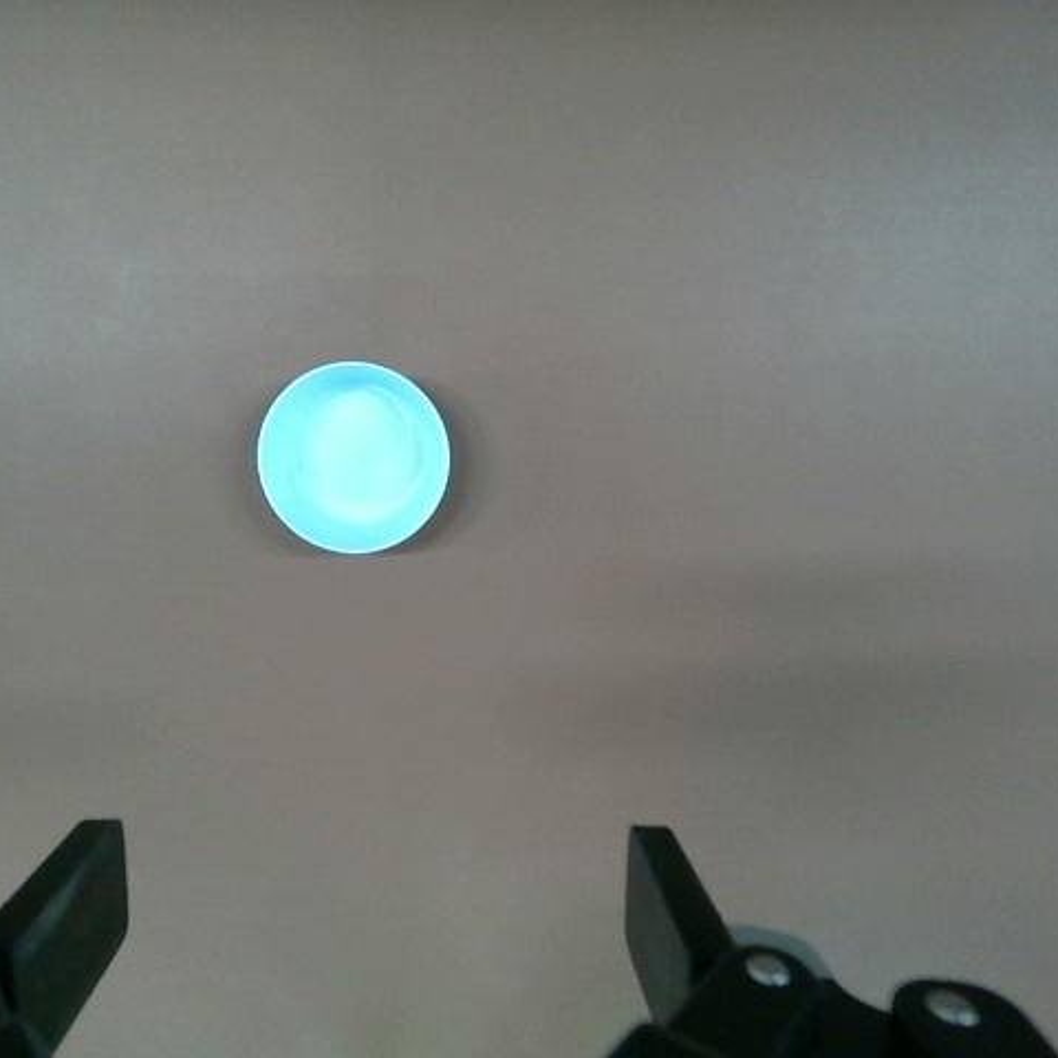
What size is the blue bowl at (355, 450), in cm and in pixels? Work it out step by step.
Actual size ≈ 12.1 cm
Edges: (353, 362), (353, 552)
Size in the image = 552 − 362 = 190 px
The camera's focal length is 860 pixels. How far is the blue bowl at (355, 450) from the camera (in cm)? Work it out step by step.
Depth = focal length × actual size ÷ size in the image = 860 × 12.1 ÷ 190 = 54.8 cm
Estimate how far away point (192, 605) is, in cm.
58.7
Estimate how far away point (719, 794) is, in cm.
60.5
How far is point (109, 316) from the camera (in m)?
0.559
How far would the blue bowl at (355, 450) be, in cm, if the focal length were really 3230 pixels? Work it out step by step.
Depth = focal length × actual size ÷ size in the image = 3230 × 12.1 ÷ 190 = 205.7 cm
